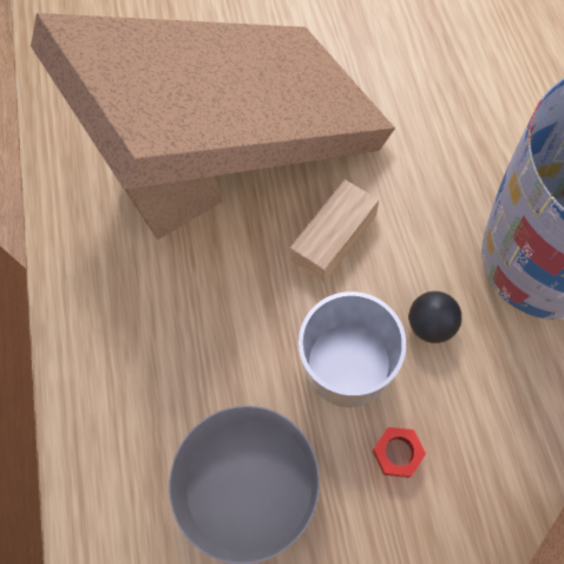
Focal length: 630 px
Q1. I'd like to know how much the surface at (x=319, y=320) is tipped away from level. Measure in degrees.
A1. 87

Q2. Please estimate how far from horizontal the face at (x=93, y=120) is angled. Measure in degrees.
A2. 56

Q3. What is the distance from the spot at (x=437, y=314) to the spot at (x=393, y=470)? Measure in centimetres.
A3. 11.5

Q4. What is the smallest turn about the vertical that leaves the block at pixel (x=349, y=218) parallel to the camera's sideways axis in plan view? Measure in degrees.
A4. 53

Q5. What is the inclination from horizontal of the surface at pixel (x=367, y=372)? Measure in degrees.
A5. 0

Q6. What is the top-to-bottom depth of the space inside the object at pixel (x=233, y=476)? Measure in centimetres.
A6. 3.3

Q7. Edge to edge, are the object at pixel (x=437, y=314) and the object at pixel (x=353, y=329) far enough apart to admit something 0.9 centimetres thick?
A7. Yes

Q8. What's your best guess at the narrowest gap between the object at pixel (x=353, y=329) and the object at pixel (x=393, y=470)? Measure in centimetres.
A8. 2.2

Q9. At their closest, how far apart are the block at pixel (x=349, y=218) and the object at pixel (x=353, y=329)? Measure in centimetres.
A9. 3.6

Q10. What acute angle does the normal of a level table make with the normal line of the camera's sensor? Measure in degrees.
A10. 22

